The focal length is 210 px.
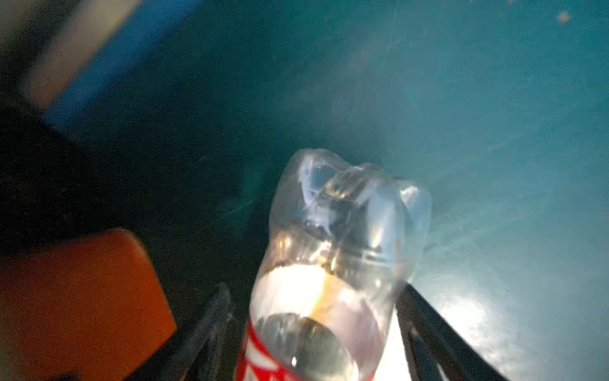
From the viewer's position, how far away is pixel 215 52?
140 mm

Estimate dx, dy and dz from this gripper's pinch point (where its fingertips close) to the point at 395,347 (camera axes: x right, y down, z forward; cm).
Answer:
(5.4, 4.3, 3.1)

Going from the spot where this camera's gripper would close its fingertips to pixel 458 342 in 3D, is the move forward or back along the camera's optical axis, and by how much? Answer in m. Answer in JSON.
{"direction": "back", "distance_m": 0.034}

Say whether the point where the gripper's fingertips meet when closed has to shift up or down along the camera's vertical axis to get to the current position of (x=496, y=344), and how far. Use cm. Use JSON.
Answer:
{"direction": "down", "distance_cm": 3.3}

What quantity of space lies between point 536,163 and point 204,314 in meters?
0.157

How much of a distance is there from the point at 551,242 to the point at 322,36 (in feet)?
0.497

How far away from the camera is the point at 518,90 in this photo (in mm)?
100

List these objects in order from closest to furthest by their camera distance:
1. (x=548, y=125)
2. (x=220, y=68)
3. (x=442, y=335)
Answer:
1. (x=442, y=335)
2. (x=548, y=125)
3. (x=220, y=68)

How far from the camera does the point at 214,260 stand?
155 mm

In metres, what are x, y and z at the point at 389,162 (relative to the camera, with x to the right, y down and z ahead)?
(0.046, -0.008, 0.118)

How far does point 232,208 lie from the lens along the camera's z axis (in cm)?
14.7

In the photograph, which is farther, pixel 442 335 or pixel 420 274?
pixel 420 274

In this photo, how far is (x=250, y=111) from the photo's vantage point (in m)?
0.137

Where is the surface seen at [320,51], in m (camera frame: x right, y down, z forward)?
(0.009, -0.067, 0.122)

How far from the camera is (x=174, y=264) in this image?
0.165 metres

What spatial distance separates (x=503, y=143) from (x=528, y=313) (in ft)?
0.267

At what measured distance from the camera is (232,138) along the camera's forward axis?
14.2cm

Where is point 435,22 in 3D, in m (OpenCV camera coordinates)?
(0.065, -0.072, 0.106)

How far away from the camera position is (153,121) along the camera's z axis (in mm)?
158

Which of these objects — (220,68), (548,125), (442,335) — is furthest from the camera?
(220,68)

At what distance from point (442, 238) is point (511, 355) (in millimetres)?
66

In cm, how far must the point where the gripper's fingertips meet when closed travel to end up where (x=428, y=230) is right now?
7.5

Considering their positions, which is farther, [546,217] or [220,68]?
[220,68]

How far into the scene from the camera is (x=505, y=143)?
0.103 meters

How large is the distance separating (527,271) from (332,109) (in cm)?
12.5

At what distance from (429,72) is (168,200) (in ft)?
0.612

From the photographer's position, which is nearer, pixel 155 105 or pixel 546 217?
pixel 546 217
